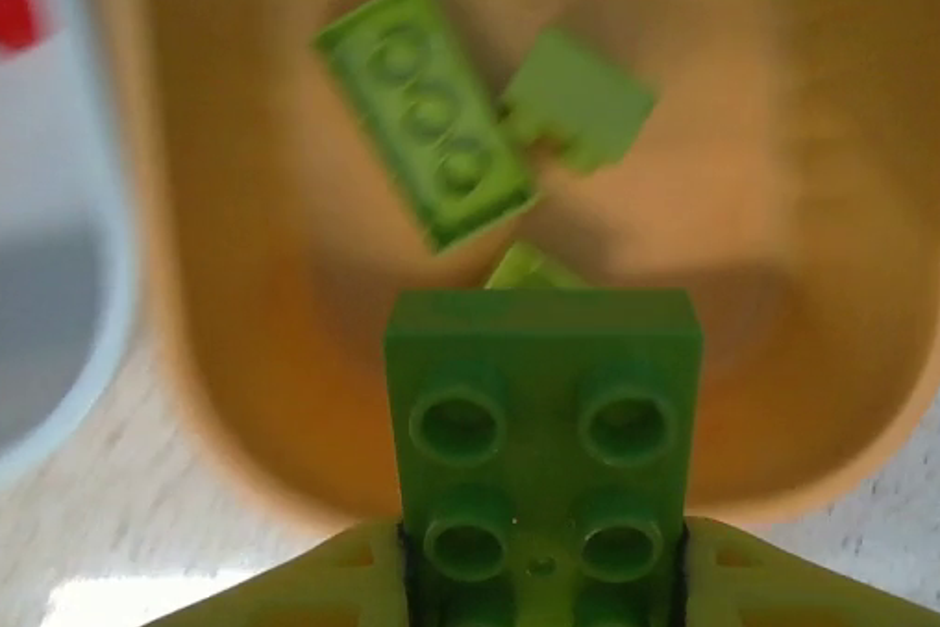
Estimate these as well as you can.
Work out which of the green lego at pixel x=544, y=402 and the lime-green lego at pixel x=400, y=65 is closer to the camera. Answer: the green lego
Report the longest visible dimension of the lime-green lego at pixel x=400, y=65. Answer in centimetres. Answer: approx. 6.3cm
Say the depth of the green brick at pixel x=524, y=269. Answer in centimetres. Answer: approx. 19.7cm
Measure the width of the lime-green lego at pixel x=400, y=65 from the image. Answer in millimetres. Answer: approx. 31mm
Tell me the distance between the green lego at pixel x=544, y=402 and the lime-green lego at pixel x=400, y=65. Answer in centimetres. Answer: approx. 13.4cm
